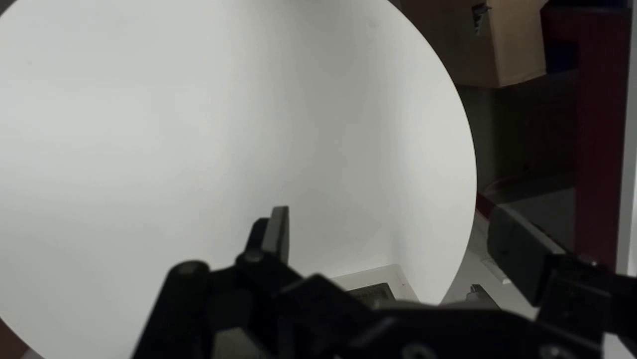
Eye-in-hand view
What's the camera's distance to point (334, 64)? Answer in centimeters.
About 57.9cm
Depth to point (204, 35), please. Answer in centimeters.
About 54.8cm
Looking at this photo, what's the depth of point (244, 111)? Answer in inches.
About 23.2in
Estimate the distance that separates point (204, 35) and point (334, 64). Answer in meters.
About 0.201m
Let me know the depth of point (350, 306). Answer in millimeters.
About 87mm
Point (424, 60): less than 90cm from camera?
Yes
